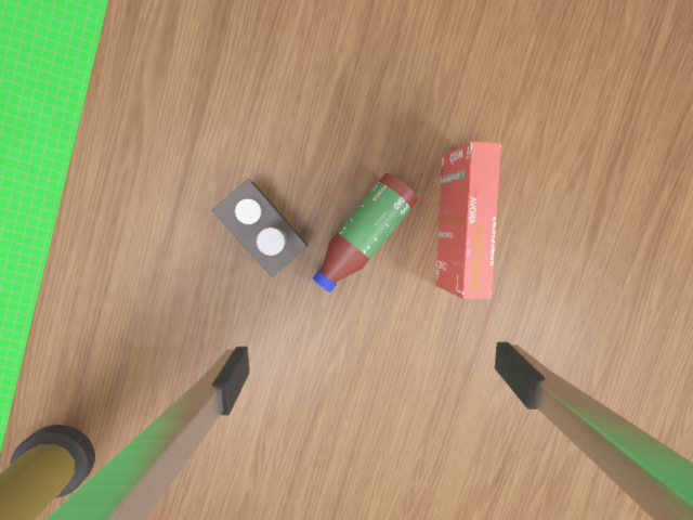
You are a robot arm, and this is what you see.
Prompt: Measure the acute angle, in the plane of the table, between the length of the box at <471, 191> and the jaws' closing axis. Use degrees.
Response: approx. 88°

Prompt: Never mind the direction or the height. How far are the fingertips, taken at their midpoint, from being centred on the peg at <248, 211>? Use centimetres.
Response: approx. 11.6cm

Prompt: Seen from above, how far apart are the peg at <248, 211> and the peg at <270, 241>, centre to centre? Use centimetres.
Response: approx. 4.2cm

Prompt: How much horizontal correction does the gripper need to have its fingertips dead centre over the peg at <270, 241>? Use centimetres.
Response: approx. 7.5cm

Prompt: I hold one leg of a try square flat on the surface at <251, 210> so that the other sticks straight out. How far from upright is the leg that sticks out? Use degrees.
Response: approx. 1°

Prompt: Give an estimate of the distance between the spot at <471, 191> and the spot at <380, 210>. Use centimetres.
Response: approx. 10.5cm

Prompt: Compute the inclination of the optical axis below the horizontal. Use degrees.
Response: approx. 81°

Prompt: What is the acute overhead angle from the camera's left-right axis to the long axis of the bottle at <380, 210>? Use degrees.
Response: approx. 50°

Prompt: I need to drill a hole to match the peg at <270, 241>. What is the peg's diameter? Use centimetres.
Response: approx. 2.8cm

